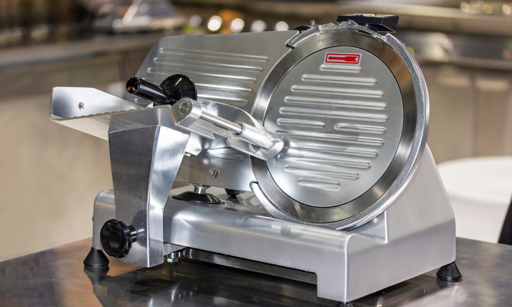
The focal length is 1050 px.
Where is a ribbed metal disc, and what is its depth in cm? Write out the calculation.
Pixel: (340, 127)
Edges: (311, 222), (369, 30)
Apparent span = sqrt((369 - 311)**2 + (222 - 30)**2) = 201 px
Real span ~ 23.6 cm
Depth = focal length * real span / apparent span = 1050 * 23.6 / 201 = 123.3 cm
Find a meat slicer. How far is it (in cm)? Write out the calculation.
Pixel: (274, 158)
Edges: (53, 118), (437, 174)
Apparent span = sqrt((437 - 53)**2 + (174 - 118)**2) = 388 px
Real span ~ 45.9 cm
Depth = focal length * real span / apparent span = 1050 * 45.9 / 388 = 124.2 cm
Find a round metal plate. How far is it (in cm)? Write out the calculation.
Pixel: (388, 170)
Edges: (305, 222), (389, 36)
Apparent span = sqrt((389 - 305)**2 + (222 - 36)**2) = 204 px
Real span ~ 23.5 cm
Depth = focal length * real span / apparent span = 1050 * 23.5 / 204 = 121.0 cm
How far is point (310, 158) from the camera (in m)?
1.246
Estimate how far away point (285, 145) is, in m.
1.271
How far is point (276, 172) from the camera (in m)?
1.273
